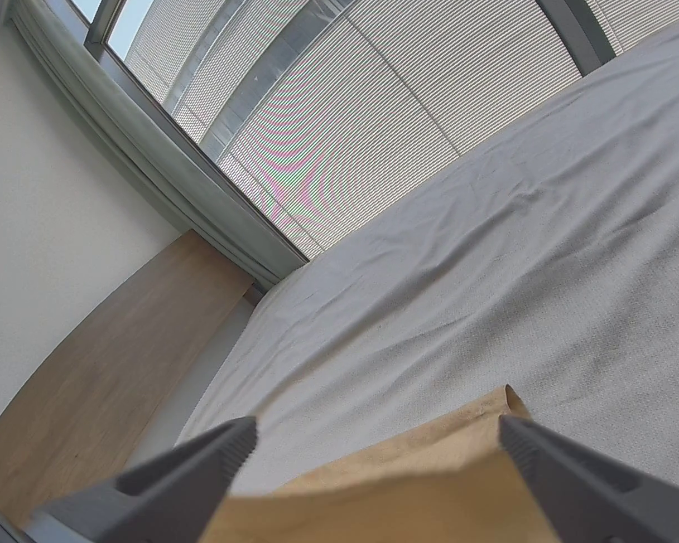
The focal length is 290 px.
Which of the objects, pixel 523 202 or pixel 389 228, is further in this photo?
pixel 389 228

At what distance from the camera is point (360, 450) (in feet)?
0.823

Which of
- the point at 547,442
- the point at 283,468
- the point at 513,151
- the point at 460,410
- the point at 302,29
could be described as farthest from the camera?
the point at 302,29

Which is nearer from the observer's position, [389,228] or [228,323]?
[389,228]

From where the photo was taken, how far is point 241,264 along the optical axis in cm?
132.0

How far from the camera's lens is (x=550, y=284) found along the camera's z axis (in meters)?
0.239

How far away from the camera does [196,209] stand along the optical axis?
1.200m

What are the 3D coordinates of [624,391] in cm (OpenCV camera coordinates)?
(18.6, 8.1, 12.7)

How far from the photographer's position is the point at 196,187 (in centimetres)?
112.9

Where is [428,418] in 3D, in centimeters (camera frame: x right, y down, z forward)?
(8.1, 13.8, 24.4)

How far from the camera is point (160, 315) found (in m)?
1.016

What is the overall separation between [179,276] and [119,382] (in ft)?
1.601

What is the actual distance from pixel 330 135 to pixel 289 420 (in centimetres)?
96.8

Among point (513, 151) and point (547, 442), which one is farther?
point (513, 151)

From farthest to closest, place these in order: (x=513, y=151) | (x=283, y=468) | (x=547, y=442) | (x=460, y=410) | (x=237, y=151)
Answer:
(x=237, y=151) → (x=513, y=151) → (x=283, y=468) → (x=460, y=410) → (x=547, y=442)

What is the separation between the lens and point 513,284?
0.279m

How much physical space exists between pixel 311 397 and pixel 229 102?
46.18 inches

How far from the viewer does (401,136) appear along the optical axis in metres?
0.973

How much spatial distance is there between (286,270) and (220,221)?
1.168 ft

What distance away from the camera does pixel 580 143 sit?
35.9 cm

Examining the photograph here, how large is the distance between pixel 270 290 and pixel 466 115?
1101mm

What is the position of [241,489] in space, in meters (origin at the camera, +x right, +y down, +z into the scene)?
(-0.159, 0.331, 0.373)

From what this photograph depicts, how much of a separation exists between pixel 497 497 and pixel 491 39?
1134 mm
